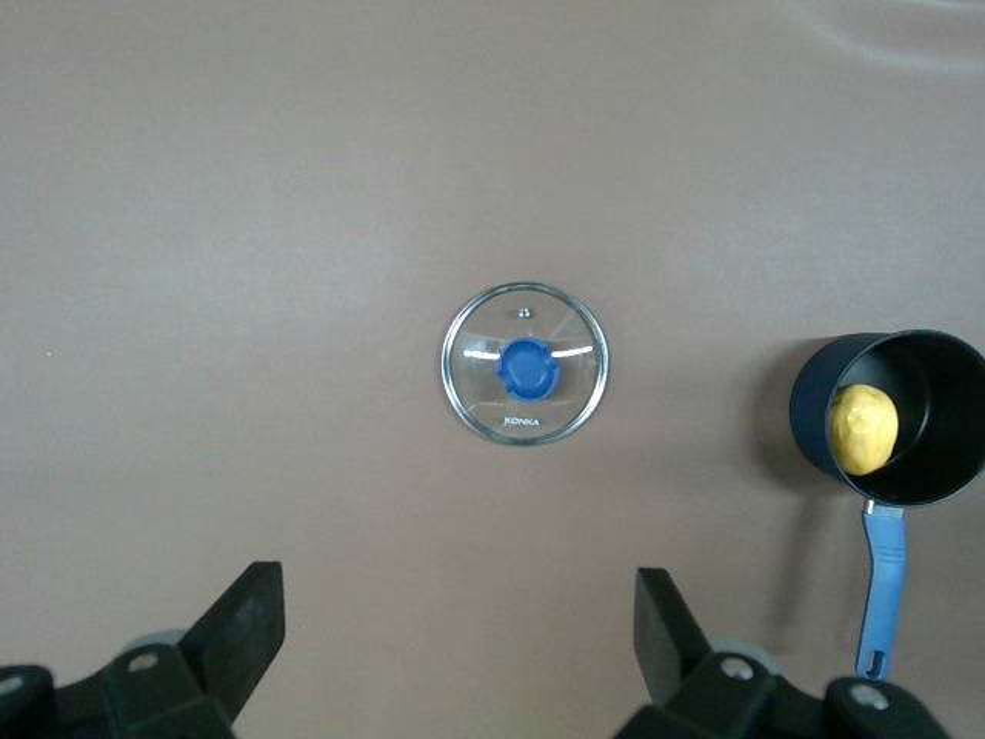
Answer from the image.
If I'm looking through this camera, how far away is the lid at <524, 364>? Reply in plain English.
The lid at <524, 364> appears at a camera distance of 0.569 m.

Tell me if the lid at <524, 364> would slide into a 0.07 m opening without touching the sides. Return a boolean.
false

